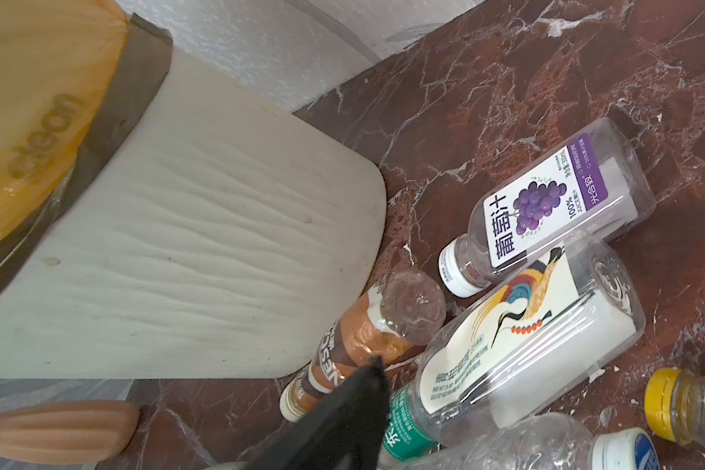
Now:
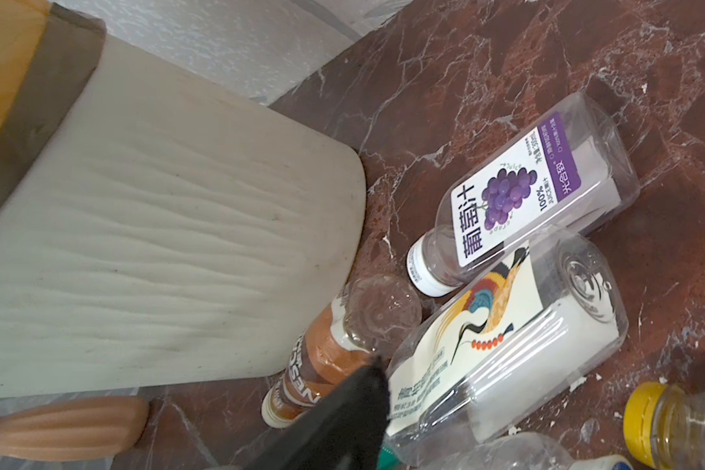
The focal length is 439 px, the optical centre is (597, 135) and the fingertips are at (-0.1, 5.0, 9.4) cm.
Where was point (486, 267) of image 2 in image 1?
[519, 267]
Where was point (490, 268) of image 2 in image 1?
[525, 266]
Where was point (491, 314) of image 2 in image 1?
[530, 304]
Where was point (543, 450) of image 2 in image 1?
[566, 431]
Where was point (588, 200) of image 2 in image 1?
[611, 212]
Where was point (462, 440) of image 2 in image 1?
[490, 424]
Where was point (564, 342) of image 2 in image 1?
[590, 333]
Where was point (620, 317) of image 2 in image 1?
[638, 315]
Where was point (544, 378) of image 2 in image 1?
[563, 371]
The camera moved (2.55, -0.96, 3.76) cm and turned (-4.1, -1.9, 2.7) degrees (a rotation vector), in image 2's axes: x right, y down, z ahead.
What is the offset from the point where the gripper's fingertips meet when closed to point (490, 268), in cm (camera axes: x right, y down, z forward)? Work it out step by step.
Same point in image 1: (525, 266)
Lens distortion: small
Without the rotation = (525, 266) rotated by (4.1, 1.9, -2.7) degrees = (546, 235)
Disparity in x = 546 - 490 = 56 px
Pixels from centre = 546 - 597 = -51 px
Depth = (focal length × move right - pixels from centre × move ahead) / disparity = (439 × 2.55 - (-51) × 3.76) / 56 = (1119.45 - (-191.76)) / 56 = 1311.21 / 56 = 23.4 cm
Right of the camera ≈ -5.7 cm
Down from the camera ≈ 6.6 cm
Offset = (right, down, depth) - fingertips = (-5.7, 6.6, 23.4) - (-0.1, 5.0, 9.4) = (-5.6, 1.6, 14.0) cm
If I closed now, would that point be between the fingertips? no
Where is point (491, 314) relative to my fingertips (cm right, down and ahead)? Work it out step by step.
Same point in image 1: (530, 304)
Lens distortion: small
Without the rotation = (530, 304) rotated by (4.1, 1.9, -2.7) degrees = (553, 271)
Disparity in x = 553 - 491 = 62 px
Pixels from centre = 553 - 597 = -44 px
Depth = (focal length × move right - pixels from centre × move ahead) / disparity = (439 × 2.55 - (-44) × 3.76) / 62 = (1119.45 - (-165.44)) / 62 = 1284.89 / 62 = 20.7 cm
Right of the camera ≈ -5.0 cm
Down from the camera ≈ 7.9 cm
Offset = (right, down, depth) - fingertips = (-5.0, 7.9, 20.7) - (-0.1, 5.0, 9.4) = (-4.9, 2.9, 11.3) cm
If I closed now, would that point be between the fingertips? no
